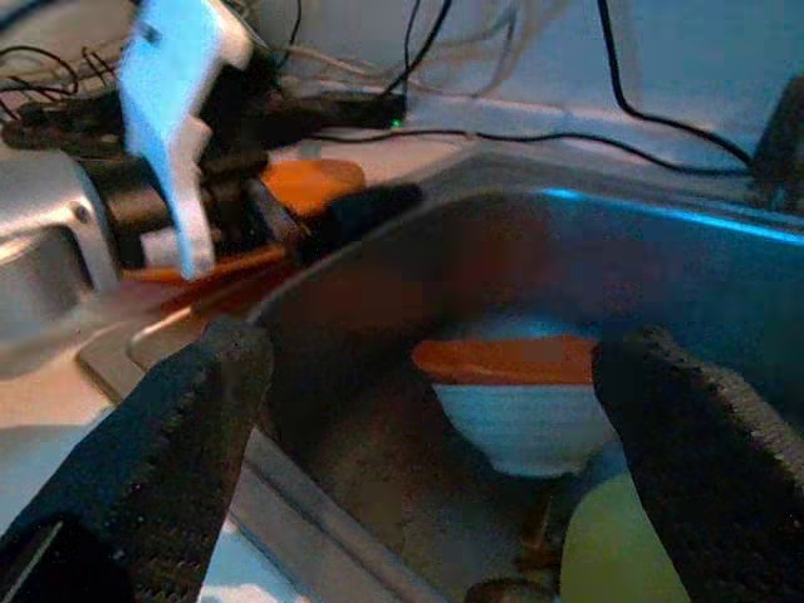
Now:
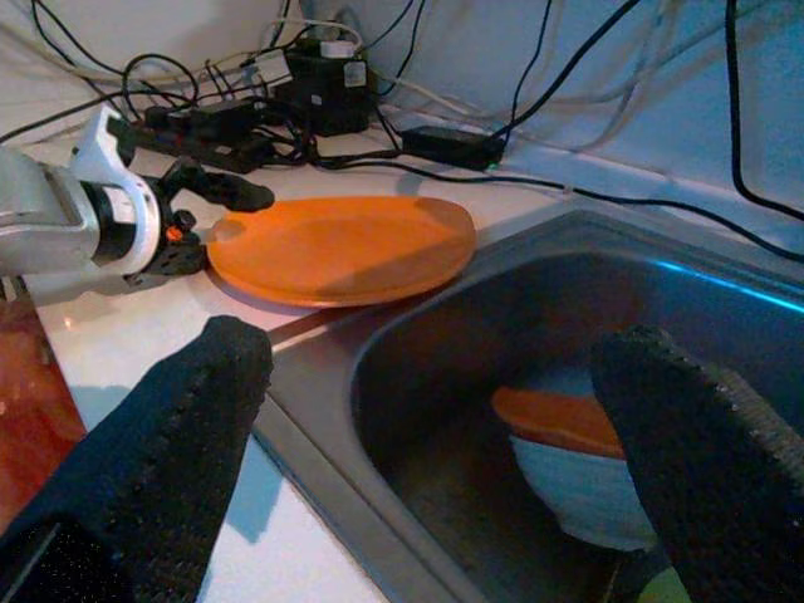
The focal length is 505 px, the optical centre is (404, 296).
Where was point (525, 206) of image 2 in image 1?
[428, 156]
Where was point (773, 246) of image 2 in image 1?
[666, 163]
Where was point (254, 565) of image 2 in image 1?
hidden
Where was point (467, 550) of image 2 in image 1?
[406, 505]
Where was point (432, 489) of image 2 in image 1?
[366, 451]
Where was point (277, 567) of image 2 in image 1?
hidden
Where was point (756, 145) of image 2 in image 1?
[638, 64]
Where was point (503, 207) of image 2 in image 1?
[407, 161]
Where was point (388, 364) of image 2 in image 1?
[293, 329]
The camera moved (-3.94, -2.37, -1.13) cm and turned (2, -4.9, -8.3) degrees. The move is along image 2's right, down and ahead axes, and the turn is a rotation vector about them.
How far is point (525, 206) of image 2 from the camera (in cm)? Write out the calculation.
In image 1: (428, 156)
Lens distortion: small
Corrected for the turn = (428, 156) rotated by (-2, 4.9, 8.3) degrees = (490, 182)
Disparity in x = 490 - 525 = -35 px
Pixels from centre = 490 - 404 = 86 px
Depth = (focal length * move right - pixels from centre * move ahead) / disparity = (505 * (-3.94) - 86 * (-1.13)) / (-35) = (-1989.7 - (-97.18)) / (-35) = -1892.52 / (-35) = 54.1 cm
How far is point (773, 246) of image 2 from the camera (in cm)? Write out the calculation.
In image 1: (666, 163)
Lens distortion: small
Corrected for the turn = (666, 163) rotated by (-2, 4.9, 8.3) degrees = (737, 219)
Disparity in x = 737 - 773 = -36 px
Pixels from centre = 737 - 404 = 333 px
Depth = (focal length * move right - pixels from centre * move ahead) / disparity = (505 * (-3.94) - 333 * (-1.13)) / (-36) = (-1989.7 - (-376.29)) / (-36) = -1613.41 / (-36) = 44.8 cm
